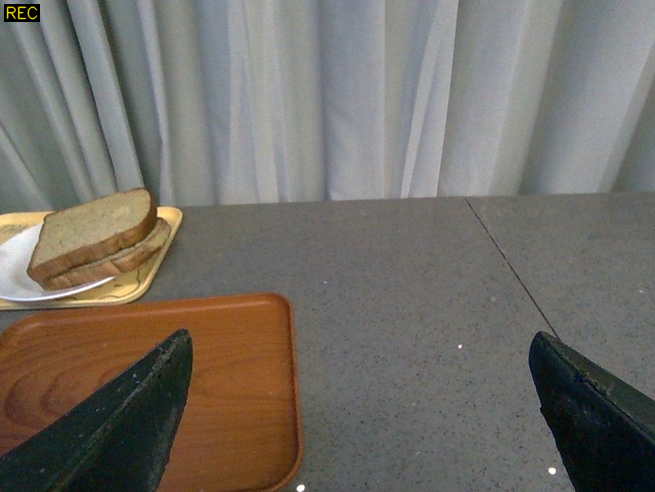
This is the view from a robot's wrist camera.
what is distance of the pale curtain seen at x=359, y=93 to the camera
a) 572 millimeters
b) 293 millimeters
a
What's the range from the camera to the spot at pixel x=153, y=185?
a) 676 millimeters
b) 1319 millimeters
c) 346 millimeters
a
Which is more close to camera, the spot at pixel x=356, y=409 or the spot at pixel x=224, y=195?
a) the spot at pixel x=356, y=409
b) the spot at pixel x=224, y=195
a
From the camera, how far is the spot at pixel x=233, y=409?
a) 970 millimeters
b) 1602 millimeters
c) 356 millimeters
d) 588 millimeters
c
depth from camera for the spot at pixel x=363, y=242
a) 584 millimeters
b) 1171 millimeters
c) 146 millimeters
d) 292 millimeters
a
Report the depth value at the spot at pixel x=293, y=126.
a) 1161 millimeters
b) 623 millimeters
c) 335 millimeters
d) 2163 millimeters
b
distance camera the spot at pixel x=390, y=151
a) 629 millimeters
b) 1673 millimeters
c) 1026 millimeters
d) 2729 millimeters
a
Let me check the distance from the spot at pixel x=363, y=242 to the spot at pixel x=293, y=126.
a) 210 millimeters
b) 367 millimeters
a
